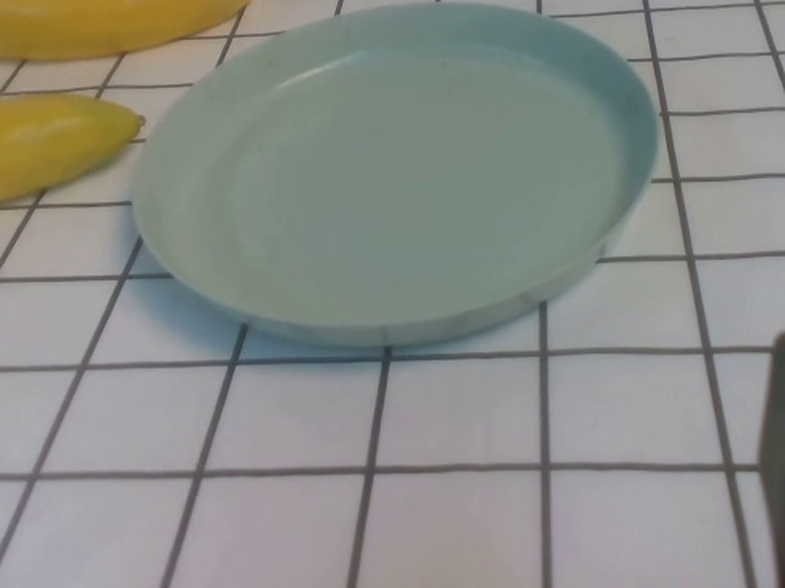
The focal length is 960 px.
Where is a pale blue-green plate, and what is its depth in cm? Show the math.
Location: (395, 174)
Edge pixels: (137, 175), (650, 175)
Size in pixels = 650 - 137 = 513 px
Real size ~ 18.6 cm
Depth = focal length * real size / size in pixels = 960 * 18.6 / 513 = 34.8 cm
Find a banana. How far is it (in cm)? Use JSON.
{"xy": [140, 5], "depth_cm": 44.7}
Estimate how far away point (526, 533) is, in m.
0.253
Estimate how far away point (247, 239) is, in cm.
34.9
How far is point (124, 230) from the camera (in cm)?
36.4
